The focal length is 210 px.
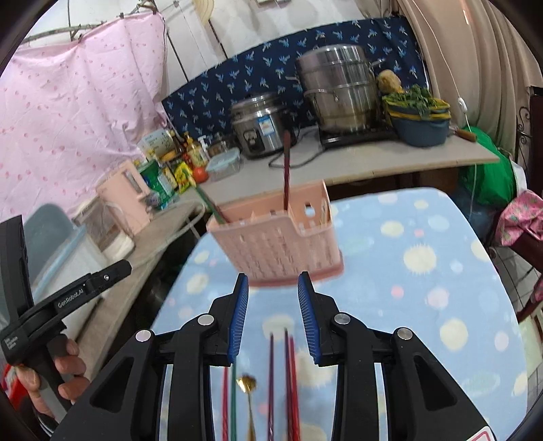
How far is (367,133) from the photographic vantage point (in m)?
0.619

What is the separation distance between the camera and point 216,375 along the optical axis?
26.0 centimetres

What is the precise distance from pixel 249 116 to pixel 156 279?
2.270ft

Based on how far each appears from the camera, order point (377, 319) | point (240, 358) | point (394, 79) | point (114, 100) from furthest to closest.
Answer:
point (114, 100) → point (394, 79) → point (240, 358) → point (377, 319)

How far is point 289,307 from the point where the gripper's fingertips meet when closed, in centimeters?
21.4

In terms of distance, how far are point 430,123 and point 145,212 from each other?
101.3 centimetres

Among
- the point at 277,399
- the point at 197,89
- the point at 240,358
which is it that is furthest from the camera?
the point at 197,89

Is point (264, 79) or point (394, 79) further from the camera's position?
point (264, 79)

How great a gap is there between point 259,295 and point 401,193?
395mm

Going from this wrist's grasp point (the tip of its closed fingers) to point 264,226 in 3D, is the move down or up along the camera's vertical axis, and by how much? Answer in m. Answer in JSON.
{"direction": "up", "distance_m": 0.039}

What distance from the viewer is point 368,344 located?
0.201 feet

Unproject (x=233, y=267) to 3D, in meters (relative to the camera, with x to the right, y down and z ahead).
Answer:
(-0.087, 0.087, 0.451)

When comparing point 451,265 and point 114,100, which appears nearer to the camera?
point 451,265

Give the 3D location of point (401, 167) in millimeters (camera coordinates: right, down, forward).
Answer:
(346, -164, 471)

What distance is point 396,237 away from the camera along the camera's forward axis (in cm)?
34.1

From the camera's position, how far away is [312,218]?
33.9cm

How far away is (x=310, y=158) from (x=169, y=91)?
1080 mm

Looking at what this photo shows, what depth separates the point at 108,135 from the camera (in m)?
0.678

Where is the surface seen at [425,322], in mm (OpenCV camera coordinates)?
(204, 126, 206)

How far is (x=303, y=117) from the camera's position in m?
1.002

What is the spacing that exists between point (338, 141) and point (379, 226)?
16.09 inches

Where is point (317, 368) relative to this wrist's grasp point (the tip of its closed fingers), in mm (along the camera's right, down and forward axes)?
(57, 147, 98)

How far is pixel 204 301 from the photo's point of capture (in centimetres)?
39.7

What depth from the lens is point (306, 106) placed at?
947 mm

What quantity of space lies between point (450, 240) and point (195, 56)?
1.424m

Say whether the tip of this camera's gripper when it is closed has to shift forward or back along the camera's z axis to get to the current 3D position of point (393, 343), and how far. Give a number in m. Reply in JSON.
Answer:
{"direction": "back", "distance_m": 0.068}

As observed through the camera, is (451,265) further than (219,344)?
Yes
